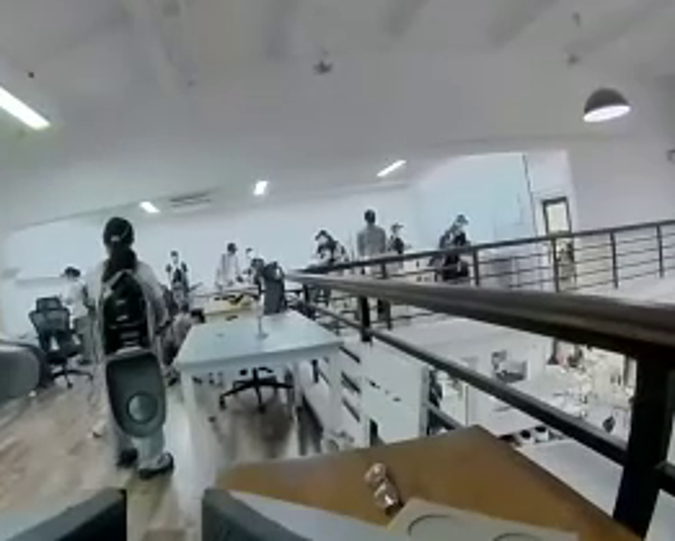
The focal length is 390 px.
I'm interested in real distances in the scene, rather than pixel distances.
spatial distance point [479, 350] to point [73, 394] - 5.04 meters
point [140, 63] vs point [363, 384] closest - point [363, 384]
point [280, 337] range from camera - 2.09 meters
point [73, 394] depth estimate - 3.42 meters
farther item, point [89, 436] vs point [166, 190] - point [166, 190]
